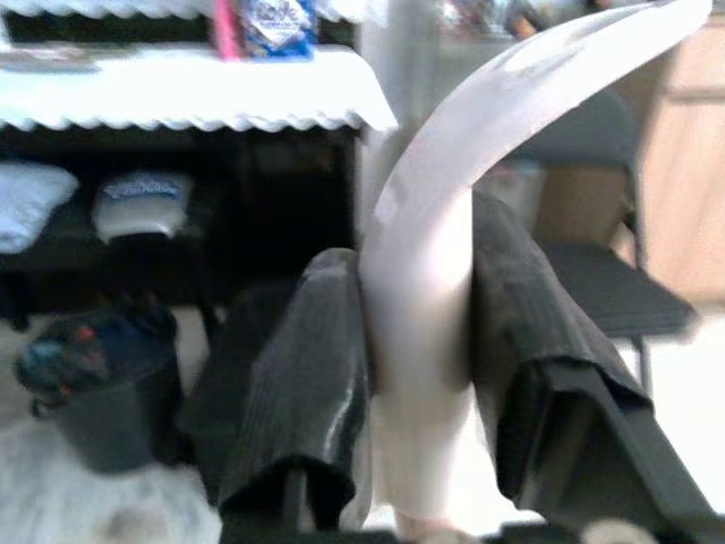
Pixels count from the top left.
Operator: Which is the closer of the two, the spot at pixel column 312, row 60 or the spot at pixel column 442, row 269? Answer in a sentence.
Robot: The spot at pixel column 442, row 269 is in front.
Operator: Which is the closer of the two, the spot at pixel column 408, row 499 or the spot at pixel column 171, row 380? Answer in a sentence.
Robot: The spot at pixel column 408, row 499 is in front.
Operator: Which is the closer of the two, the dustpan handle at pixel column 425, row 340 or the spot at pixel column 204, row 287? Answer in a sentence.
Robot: The dustpan handle at pixel column 425, row 340 is in front.
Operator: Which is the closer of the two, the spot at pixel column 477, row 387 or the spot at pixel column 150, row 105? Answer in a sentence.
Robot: The spot at pixel column 477, row 387 is in front.
